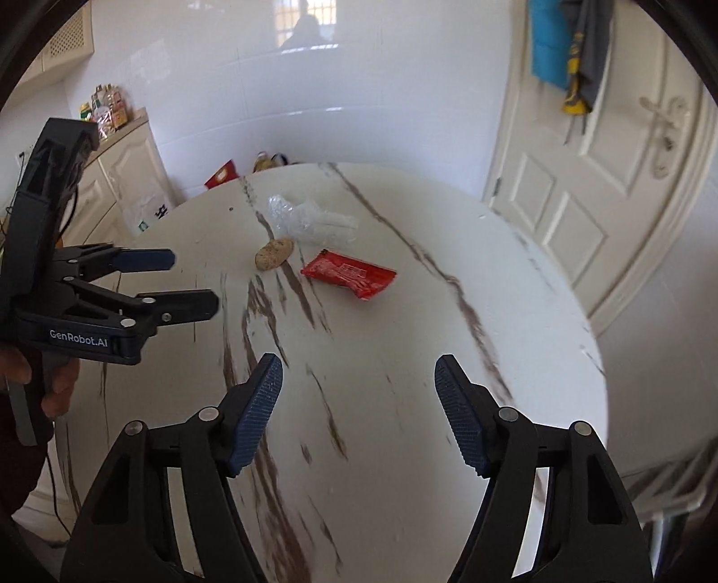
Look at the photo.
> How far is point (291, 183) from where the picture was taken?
0.32 m.
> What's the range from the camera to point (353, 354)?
0.18 m.
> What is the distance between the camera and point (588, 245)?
0.62 m.
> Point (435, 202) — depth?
0.29 m.
